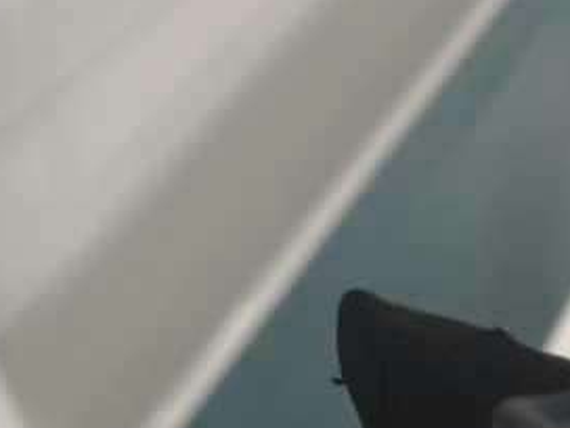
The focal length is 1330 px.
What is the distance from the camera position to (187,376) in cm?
30.0

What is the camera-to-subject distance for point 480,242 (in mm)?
529

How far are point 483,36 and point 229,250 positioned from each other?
0.213m

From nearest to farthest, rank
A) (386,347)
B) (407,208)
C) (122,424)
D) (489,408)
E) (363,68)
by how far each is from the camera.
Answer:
(489,408) → (386,347) → (122,424) → (363,68) → (407,208)

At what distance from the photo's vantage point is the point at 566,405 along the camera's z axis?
0.389 feet

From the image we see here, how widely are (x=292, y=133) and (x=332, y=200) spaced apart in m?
0.029

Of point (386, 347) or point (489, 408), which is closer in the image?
point (489, 408)

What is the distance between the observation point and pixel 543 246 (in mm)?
589

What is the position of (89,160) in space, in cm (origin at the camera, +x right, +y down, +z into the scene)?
(-4.8, -1.3, 32.3)

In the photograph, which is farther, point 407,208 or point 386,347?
point 407,208

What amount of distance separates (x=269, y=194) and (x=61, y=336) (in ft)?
0.240

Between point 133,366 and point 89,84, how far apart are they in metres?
0.069

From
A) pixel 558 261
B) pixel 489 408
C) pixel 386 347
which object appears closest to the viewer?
pixel 489 408

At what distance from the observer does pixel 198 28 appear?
0.359 meters

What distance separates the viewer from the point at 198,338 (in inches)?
12.22

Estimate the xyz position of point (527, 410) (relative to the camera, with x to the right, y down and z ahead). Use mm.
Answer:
(21, 17, 119)

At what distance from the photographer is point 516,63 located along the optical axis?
0.543 metres

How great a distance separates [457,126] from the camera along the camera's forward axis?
0.499 m

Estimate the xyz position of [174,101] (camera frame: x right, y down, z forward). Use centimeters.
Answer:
(-2.9, -3.0, 35.2)

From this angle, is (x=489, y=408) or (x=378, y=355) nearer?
(x=489, y=408)

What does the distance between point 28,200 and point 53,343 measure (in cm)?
3.4

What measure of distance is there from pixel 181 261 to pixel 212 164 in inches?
1.41

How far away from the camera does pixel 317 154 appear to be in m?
0.363
